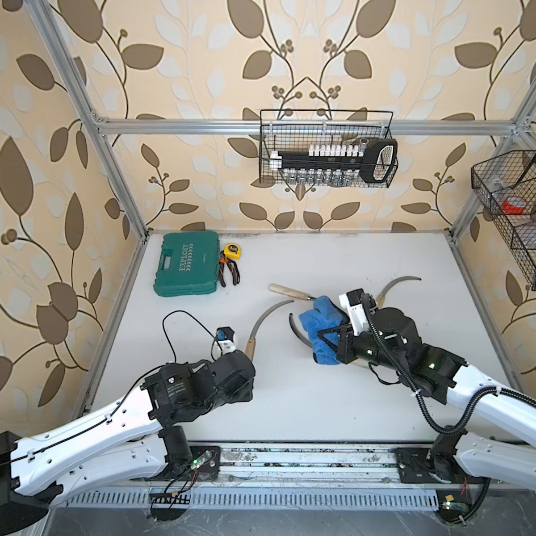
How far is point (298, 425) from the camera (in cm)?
86.7
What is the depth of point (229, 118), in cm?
93.2
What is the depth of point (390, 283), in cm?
108.6
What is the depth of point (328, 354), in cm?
72.5
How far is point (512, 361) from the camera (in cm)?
96.6
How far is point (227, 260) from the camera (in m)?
1.130
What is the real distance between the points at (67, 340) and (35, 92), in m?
0.596
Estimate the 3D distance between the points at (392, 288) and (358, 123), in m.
0.519
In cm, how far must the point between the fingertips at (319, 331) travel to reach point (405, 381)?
23.8
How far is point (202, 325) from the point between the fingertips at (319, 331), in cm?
26.5
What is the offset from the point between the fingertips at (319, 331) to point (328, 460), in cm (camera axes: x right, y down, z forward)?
2.5, 30.5, 1.8
